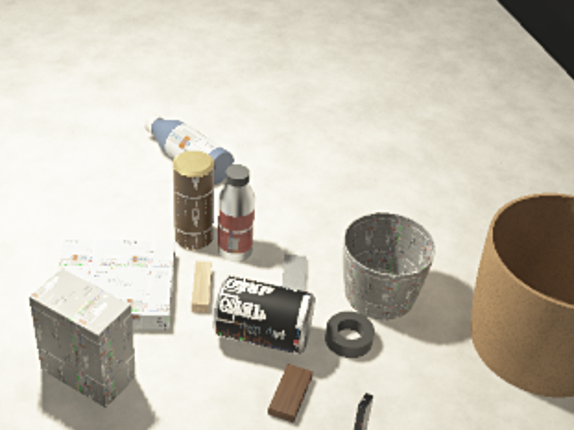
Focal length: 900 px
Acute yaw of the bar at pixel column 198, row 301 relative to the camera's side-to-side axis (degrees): 90°
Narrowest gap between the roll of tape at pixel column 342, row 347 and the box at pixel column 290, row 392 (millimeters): 47 mm
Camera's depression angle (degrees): 41°
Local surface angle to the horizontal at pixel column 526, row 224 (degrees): 89°
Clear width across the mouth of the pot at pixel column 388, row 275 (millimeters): 110 mm
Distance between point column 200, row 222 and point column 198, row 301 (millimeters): 113 mm
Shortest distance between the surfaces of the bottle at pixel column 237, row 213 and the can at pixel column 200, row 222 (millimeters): 10 mm
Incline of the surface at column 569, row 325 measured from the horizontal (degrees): 89°
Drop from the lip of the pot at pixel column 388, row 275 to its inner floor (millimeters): 88 mm
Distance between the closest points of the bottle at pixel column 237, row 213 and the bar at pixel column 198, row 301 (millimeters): 26 mm
